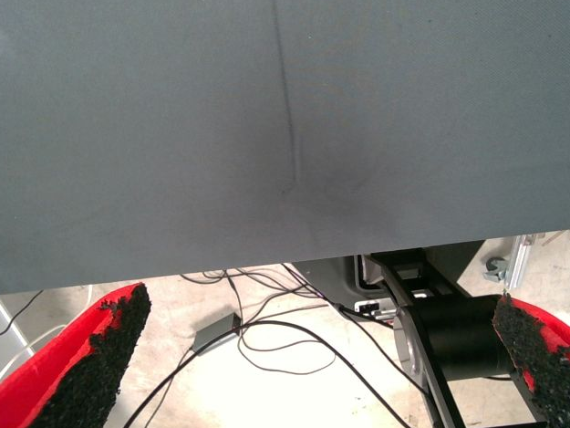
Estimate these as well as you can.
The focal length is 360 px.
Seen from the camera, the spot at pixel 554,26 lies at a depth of 22cm.
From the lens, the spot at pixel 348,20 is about 22cm away.
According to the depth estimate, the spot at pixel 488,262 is 129cm from the camera.
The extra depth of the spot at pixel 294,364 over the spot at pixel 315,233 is 135cm.
